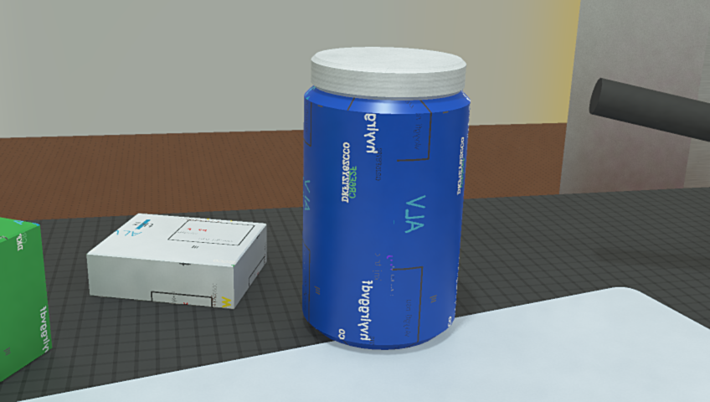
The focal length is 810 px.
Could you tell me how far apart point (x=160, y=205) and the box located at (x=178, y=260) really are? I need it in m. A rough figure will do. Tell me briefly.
Somewhere around 3.06 m.

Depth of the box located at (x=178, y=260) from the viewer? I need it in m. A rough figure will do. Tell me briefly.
About 0.45 m from the camera.

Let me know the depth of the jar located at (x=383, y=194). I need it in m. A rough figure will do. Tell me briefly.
0.38 m.

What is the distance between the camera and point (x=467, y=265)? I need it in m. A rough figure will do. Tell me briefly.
Estimated at 0.52 m.

